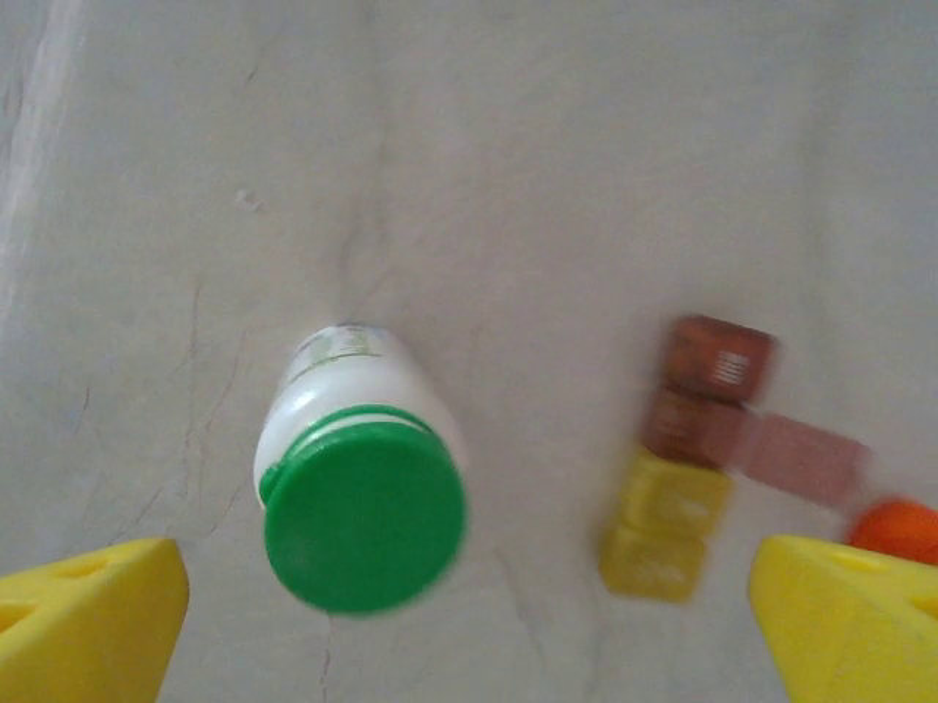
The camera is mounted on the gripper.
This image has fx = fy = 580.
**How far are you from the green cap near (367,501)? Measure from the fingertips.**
1.1 inches in a straight line.

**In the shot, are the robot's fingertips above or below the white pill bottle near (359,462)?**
The robot's fingertips appear below the white pill bottle near (359,462) in the shot.

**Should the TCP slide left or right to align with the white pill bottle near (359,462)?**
Left, no doubt.

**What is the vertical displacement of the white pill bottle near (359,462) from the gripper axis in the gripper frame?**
Offset is 0.2 inches up.

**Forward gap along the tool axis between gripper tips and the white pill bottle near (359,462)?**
Approximately 0.8 inches.

